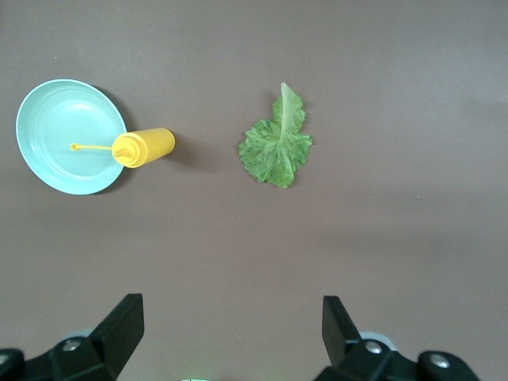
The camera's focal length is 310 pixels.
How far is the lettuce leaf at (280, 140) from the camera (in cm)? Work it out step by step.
Physical span ≈ 14.3 cm
Opposite edges: (254, 177), (303, 110)
Apparent span = √((303 - 254)² + (177 - 110)²) = 83 px
Distance = focal length · physical span / apparent span = 310 · 14.3 / 83 = 53.4 cm
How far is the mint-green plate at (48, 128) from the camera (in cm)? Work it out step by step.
Physical span ≈ 19.7 cm
Opposite edges: (65, 192), (75, 80)
Apparent span = √((75 - 65)² + (192 - 80)²) = 112 px
Distance = focal length · physical span / apparent span = 310 · 19.7 / 112 = 54.5 cm
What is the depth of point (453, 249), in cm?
57.2
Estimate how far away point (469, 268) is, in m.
0.579
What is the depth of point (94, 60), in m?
0.519
